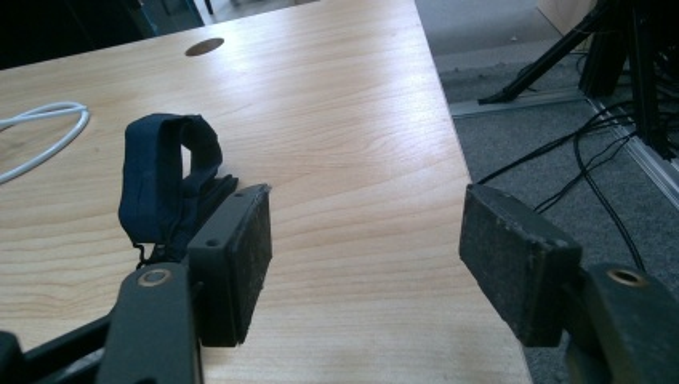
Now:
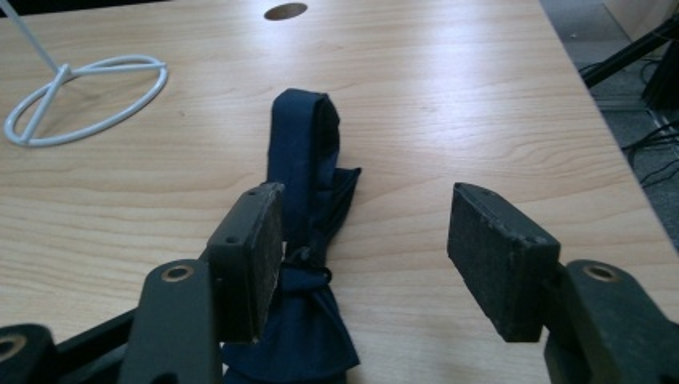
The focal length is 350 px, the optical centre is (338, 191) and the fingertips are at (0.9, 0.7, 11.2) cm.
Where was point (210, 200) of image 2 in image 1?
[109, 222]
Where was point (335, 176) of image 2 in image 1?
[204, 184]
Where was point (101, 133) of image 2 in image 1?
[21, 176]
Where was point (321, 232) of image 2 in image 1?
[189, 232]
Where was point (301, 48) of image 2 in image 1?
[212, 78]
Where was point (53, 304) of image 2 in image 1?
out of view
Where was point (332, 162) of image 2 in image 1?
[210, 172]
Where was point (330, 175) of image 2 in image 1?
[201, 183]
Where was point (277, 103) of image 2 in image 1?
[131, 127]
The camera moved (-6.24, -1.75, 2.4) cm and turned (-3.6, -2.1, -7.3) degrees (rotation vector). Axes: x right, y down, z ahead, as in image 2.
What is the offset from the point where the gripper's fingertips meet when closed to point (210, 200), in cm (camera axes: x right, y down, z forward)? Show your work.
Match in image 1: (109, 222)
Lens distortion: small
Without the rotation = (109, 222) rotated by (3.6, 2.1, 7.3) degrees = (126, 172)
Disparity in x = 126 - 210 = -84 px
Pixels from centre = 126 - 338 = -212 px
Depth = (focal length * move right - pixels from centre * move ahead) / disparity = (350 * (-6.24) - (-212) * 2.4) / (-84) = (-2184 - (-508.8)) / (-84) = -1675.2 / (-84) = 19.9 cm
Right of the camera = (x - centre x) * depth / focal length = (210 - 338) * 19.9 / 350 = -7.3 cm
Down from the camera = (y - centre y) * depth / focal length = (200 - 191) * 19.9 / 350 = 0.5 cm
Offset = (right, down, depth) - fingertips = (-7.3, 0.5, 19.9) - (0.9, 0.7, 11.2) = (-8.2, -0.2, 8.7) cm
Between the fingers? no
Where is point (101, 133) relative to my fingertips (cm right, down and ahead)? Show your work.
Match in image 1: (21, 176)
Lens distortion: small
Without the rotation = (21, 176) rotated by (3.6, 2.1, 7.3) degrees = (47, 116)
Disparity in x = 47 - 101 = -54 px
Pixels from centre = 47 - 338 = -291 px
Depth = (focal length * move right - pixels from centre * move ahead) / disparity = (350 * (-6.24) - (-291) * 2.4) / (-54) = (-2184 - (-698.4)) / (-54) = -1485.6 / (-54) = 27.5 cm
Right of the camera ≈ -18.9 cm
Down from the camera ≈ -4.6 cm
Offset = (right, down, depth) - fingertips = (-18.9, -4.6, 27.5) - (0.9, 0.7, 11.2) = (-19.8, -5.3, 16.3) cm
Between the fingers? no
